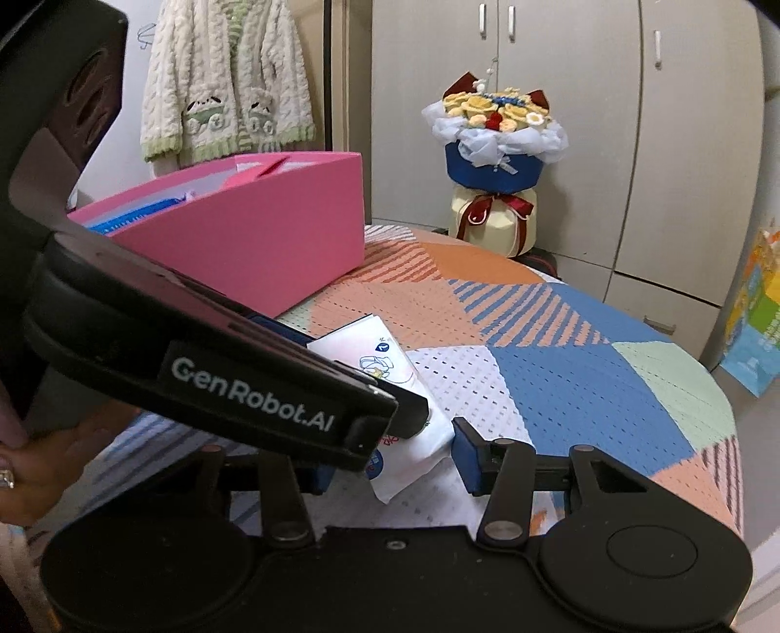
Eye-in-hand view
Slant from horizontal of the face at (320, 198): 88°
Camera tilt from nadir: 61°
